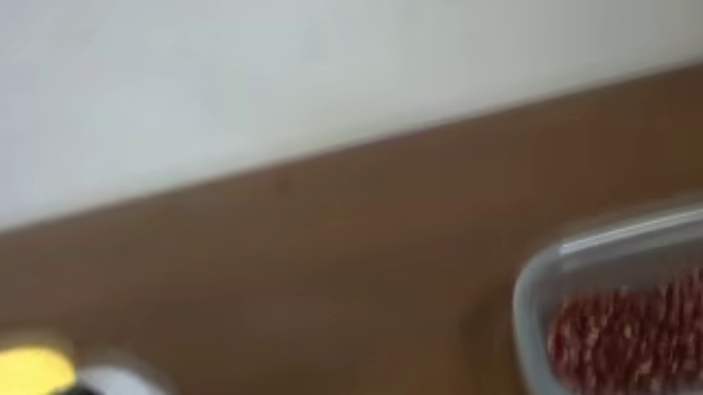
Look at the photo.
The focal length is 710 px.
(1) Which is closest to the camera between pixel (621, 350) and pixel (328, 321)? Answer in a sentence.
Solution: For pixel (621, 350) versus pixel (328, 321), closer to the camera is pixel (621, 350).
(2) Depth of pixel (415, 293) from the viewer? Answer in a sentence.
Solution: The image puts pixel (415, 293) at a depth of 18.7 inches.
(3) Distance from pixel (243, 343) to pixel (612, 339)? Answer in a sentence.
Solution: distance from pixel (612, 339) to pixel (243, 343) is roughly 9.9 inches
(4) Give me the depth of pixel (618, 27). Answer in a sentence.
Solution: Pixel (618, 27) has a depth from the camera of 23.3 inches.
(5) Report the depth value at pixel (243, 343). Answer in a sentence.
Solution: Pixel (243, 343) appears at a camera distance of 19.3 inches.
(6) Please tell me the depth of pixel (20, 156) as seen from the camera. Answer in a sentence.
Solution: The distance from the camera to pixel (20, 156) is 27.3 inches.
